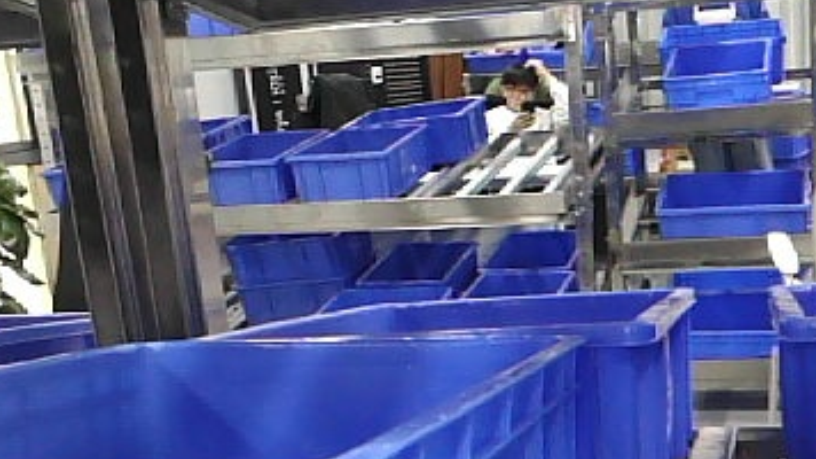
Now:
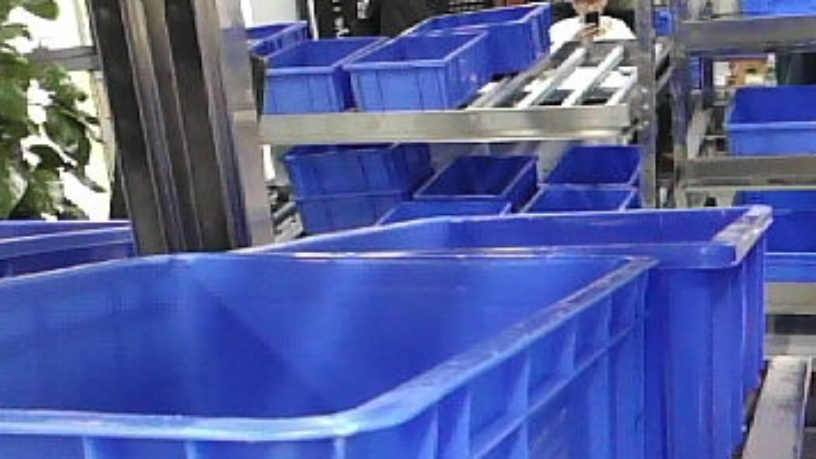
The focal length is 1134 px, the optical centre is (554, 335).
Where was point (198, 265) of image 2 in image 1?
[164, 352]
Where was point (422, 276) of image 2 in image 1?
[373, 358]
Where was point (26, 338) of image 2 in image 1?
[11, 421]
